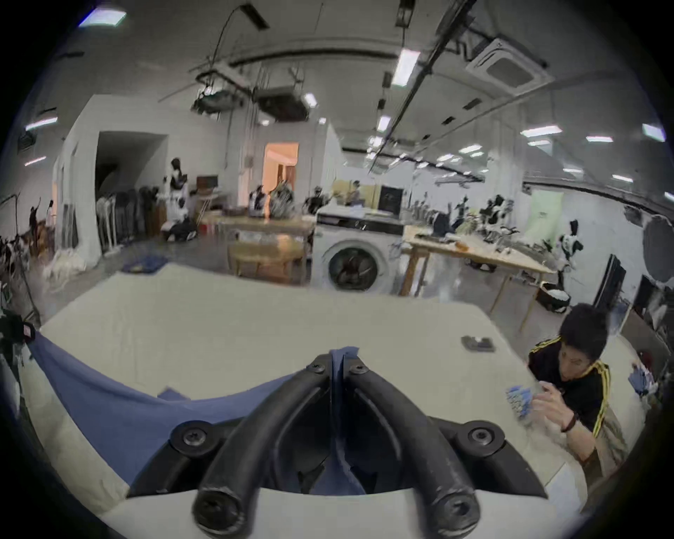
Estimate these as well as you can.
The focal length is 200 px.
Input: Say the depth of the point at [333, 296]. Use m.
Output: 0.86
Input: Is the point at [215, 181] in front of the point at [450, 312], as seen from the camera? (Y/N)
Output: N
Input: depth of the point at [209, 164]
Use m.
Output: 4.45
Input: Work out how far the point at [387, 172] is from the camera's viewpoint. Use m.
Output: 7.25
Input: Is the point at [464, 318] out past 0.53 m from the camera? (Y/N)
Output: Y
